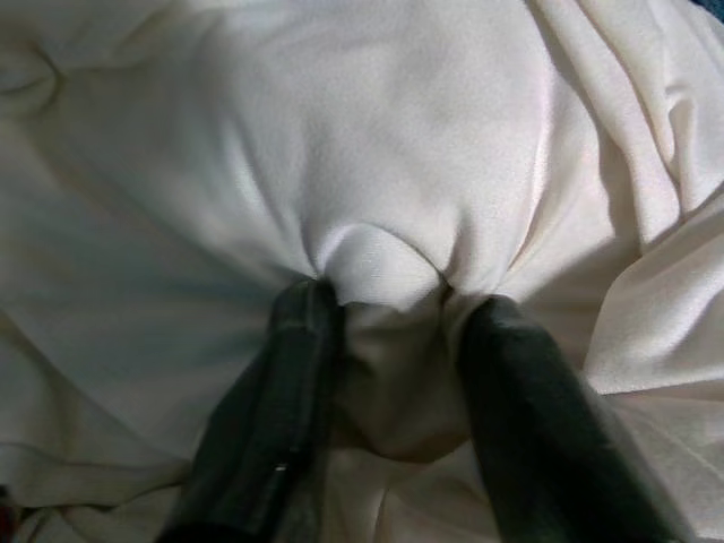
Question: The point at (413, 454) — depth?
Answer: 3.6 inches

Question: For this image, determine the depth of the point at (55, 326).
Answer: 3.9 inches

Question: Say how far the point at (170, 175) is from the point at (413, 454).
Answer: 2.8 inches

Question: Guess how far the point at (213, 445) is from the lens.
Answer: 2.4 inches

Question: Which has the larger distance to the camera, the point at (276, 449) or the point at (25, 175)?
Answer: The point at (25, 175)

Question: Please tell me the depth of the point at (707, 377) as seen from the camera.
Answer: 3.4 inches

Question: Please compute the straight-line distance between the point at (213, 445) and the point at (55, 326).
Answer: 2.4 inches

